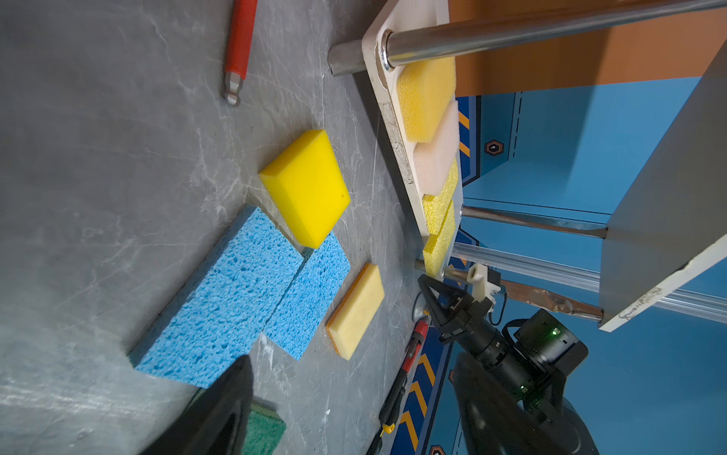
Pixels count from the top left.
Prompt: If the gripper needs to retreat from the yellow foam sponge at pixel (x=301, y=179), does it go right or left from the camera's viewpoint?
Response: right

Prompt: If the bright yellow sponge at pixel (x=435, y=203) tows the yellow foam sponge at pixel (x=301, y=179) behind it, which way is the pair heading in the image, left or right?
Response: right

Prompt: Judged from the camera's view, is the sentence 'the bright yellow sponge at pixel (x=435, y=203) is not on the gripper's left' true or false?
Response: true

